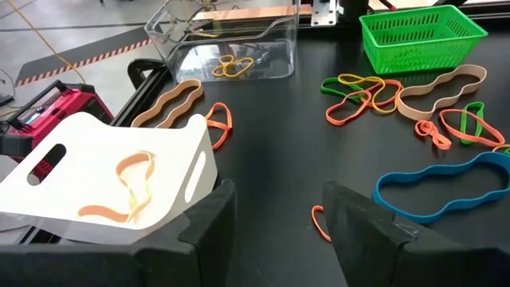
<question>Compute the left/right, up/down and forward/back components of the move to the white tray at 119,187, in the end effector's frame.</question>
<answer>18.7 cm left, then 10.7 cm down, then 19.3 cm forward</answer>
